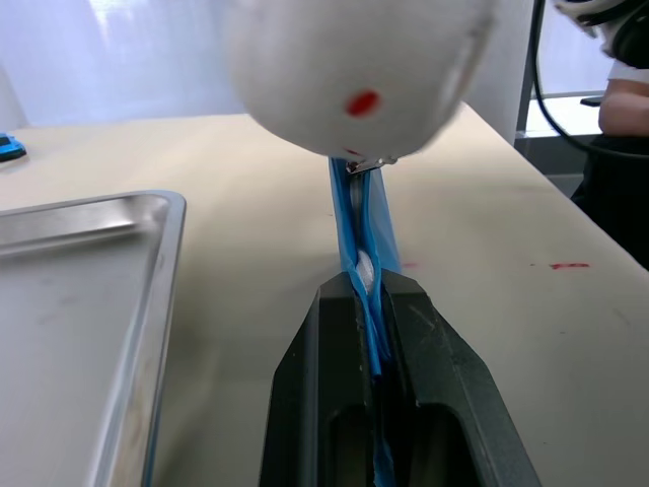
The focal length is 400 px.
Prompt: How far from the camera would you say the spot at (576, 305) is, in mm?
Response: Around 189 mm.

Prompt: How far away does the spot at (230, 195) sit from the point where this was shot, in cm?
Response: Around 34.7 cm.

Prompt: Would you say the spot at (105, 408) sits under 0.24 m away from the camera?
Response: Yep.

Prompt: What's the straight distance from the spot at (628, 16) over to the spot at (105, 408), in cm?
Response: Around 38.2 cm.

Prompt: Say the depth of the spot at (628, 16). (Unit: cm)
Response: Around 26.6 cm.

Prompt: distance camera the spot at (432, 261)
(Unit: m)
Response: Around 0.233 m.

